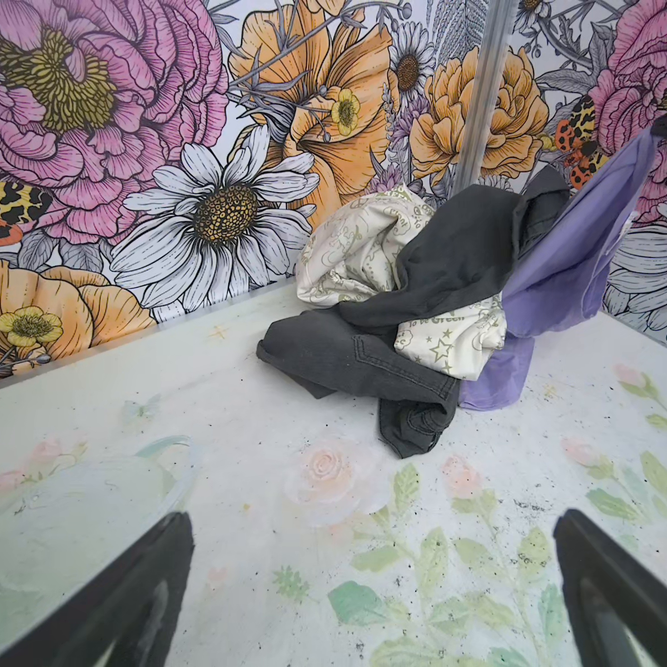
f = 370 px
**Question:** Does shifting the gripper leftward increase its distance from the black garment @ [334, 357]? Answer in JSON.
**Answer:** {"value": false}

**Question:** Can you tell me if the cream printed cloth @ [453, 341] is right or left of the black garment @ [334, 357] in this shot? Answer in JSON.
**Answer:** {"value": "right"}

